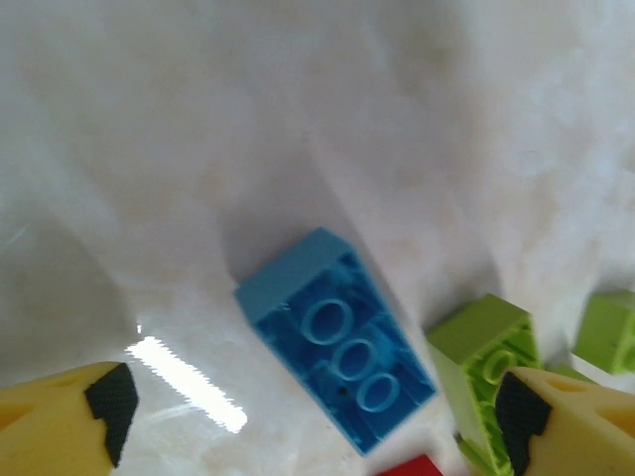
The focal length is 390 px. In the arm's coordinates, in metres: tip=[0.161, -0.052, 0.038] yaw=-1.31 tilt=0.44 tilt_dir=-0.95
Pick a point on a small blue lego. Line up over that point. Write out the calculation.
Small blue lego: at (314, 304)
Where the gripper would land: (293, 353)
Offset right in the picture ≈ 0.006 m
Offset up in the picture ≈ 0.014 m
Picture right, in the arm's axes = (cos(yaw), sin(yaw)) = (cos(-1.31), sin(-1.31)) = (0.258, -0.966)
Picture up, in the arm's axes = (-sin(yaw), cos(yaw)) = (0.966, 0.258)
Move = offset right × picture right + offset up × picture up = 0.006 × (0.258, -0.966) + 0.014 × (0.966, 0.258) = (0.015, -0.002) m
Target = tip + move = (0.161, -0.052) + (0.015, -0.002) = (0.176, -0.054) m
Length of the move = √(0.015² + (-0.002)²) = 0.015 m
Already lined up (within 0.02 m)? 0.015 < 0.02, so yes
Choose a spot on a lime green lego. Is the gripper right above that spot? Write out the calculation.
Lime green lego: at (605, 344)
Where the gripper would land: (293, 353)
Offset right in the picture ≈ 0.152 m
Offset up in the picture ≈ -0.036 m, after correcting for the viewing angle (in raw pixels, the point is above the landing spot)
Picture right, in the arm's axes = (cos(yaw), sin(yaw)) = (cos(-1.31), sin(-1.31)) = (0.258, -0.966)
Picture up, in the arm's axes = (-sin(yaw), cos(yaw)) = (0.966, 0.258)
Move = offset right × picture right + offset up × picture up = 0.152 × (0.258, -0.966) + (-0.036) × (0.966, 0.258) = (0.004, -0.156) m
Target = tip + move = (0.161, -0.052) + (0.004, -0.156) = (0.165, -0.208) m
Length of the move = √(0.004² + (-0.156)²) = 0.156 m
Lined up (within 0.02 m)? 0.156 ≥ 0.02, so no
